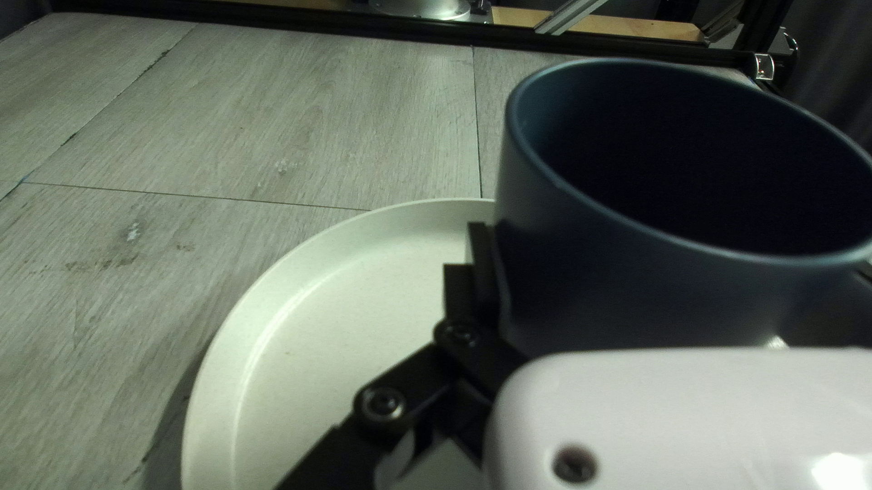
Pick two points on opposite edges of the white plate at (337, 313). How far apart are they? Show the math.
Physical size: about 19.5 cm
Edge pixels: (181, 461), (462, 198)
Apparent size = sqrt((462 - 181)^2 + (461 - 198)^2) = 385 px
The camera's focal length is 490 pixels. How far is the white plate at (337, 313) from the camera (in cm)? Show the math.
Distance from the camera = focal length * physical size / apparent size = 490 * 19.5 / 385 = 24.8 cm
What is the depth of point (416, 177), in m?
0.354
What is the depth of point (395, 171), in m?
0.358
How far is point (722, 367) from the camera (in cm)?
7.8
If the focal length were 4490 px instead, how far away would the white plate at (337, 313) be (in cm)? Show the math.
Distance from the camera = focal length * physical size / apparent size = 4490 * 19.5 / 385 = 227.4 cm
